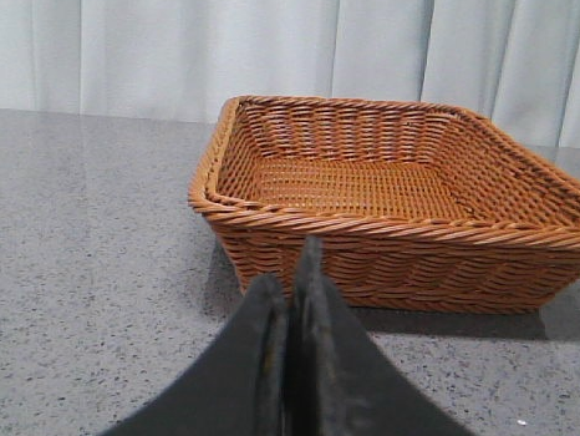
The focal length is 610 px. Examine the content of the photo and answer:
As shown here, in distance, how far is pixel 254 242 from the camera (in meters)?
0.310

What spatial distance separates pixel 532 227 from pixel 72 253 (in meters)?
0.279

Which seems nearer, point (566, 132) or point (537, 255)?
point (537, 255)

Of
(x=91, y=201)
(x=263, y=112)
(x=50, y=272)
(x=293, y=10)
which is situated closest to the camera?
(x=50, y=272)

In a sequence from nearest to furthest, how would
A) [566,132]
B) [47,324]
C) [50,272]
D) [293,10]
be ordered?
[47,324] → [50,272] → [293,10] → [566,132]

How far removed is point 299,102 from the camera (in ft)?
1.968

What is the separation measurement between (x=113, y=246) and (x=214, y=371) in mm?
349

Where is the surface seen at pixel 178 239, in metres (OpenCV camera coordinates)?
(-0.078, 0.015, 0.430)

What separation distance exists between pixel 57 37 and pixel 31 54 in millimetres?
41

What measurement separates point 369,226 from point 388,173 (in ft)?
0.946

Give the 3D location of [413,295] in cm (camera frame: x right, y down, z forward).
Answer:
(6.9, 4.3, 34.1)

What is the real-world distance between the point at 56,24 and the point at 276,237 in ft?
1.858

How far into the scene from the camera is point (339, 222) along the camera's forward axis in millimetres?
298

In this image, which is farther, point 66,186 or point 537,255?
point 66,186

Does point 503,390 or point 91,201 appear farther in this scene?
point 91,201

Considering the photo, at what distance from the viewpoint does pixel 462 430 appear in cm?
7.1

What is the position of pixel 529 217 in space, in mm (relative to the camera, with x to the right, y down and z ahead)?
(162, -1, 413)

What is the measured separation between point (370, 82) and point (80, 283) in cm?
50.4

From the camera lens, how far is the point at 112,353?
0.301m

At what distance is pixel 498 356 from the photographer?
319mm

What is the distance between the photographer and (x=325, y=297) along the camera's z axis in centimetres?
10.5

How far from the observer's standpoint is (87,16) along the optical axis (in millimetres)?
732

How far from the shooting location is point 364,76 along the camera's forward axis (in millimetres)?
760
